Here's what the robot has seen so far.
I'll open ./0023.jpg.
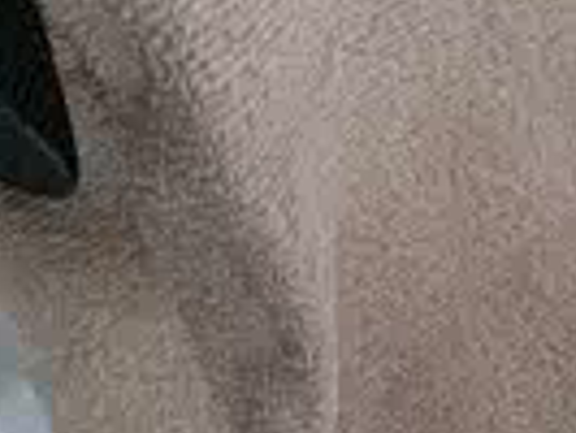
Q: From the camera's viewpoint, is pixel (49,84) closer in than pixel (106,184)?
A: Yes
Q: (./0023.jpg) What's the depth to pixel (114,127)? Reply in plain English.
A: In camera coordinates, pixel (114,127) has a depth of 19.0 cm.
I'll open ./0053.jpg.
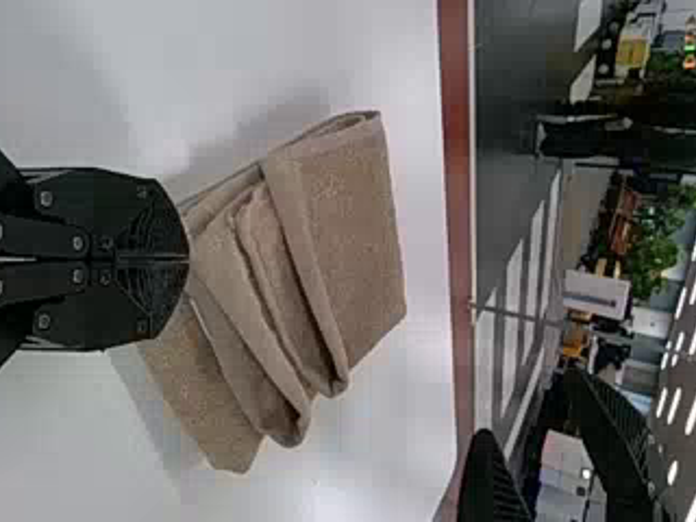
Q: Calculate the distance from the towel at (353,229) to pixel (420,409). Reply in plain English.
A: The segment joining the towel at (353,229) and pixel (420,409) has a length of 40.6 cm.
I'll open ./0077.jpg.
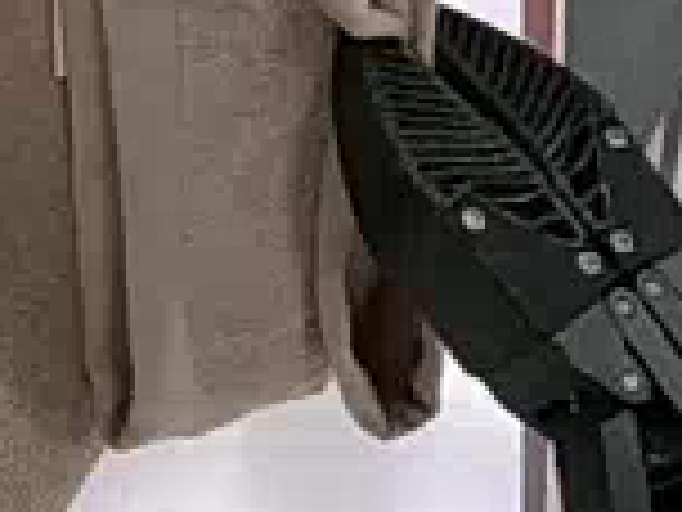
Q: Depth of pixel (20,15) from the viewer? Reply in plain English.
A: Looking through the camera, pixel (20,15) is about 21.3 cm away.
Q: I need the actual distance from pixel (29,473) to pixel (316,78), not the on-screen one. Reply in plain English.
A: Pixel (29,473) and pixel (316,78) sit about 12.4 cm from each other.
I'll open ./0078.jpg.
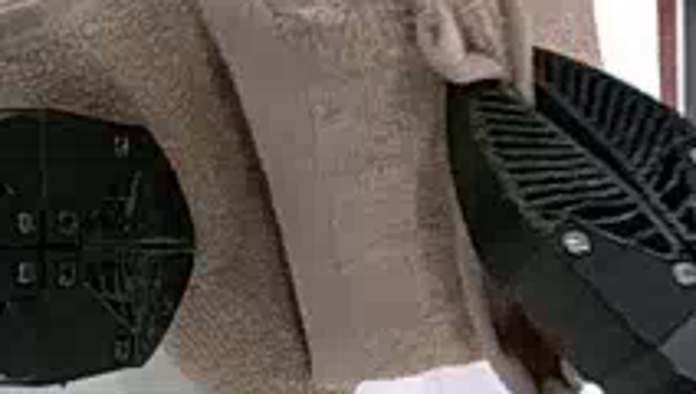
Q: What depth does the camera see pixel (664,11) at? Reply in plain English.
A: From the viewpoint of this photo, pixel (664,11) is 275.6 cm away.
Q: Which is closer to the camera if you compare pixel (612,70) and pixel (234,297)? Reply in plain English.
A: In this photo, of pixel (612,70) and pixel (234,297), the one closer to the camera is pixel (234,297).
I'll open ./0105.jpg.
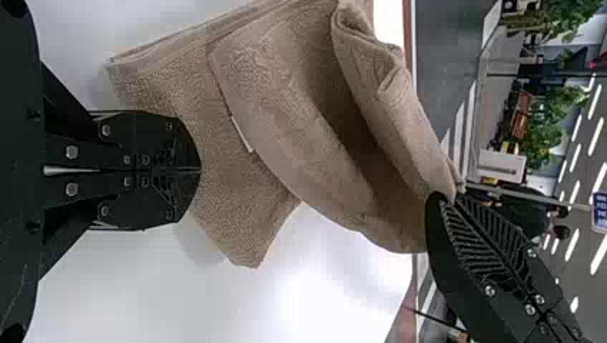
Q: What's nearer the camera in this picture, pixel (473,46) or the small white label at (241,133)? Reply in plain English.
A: Between the small white label at (241,133) and pixel (473,46), the nearer to the camera turns out to be the small white label at (241,133).
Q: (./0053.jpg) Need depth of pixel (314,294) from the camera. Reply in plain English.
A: The camera is separated from pixel (314,294) by 29.9 cm.
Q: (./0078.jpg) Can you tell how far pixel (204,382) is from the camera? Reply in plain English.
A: The distance from the camera to pixel (204,382) is 23.5 cm.
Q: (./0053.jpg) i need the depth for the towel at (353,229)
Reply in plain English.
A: The towel at (353,229) appears at a camera distance of 33.6 cm.
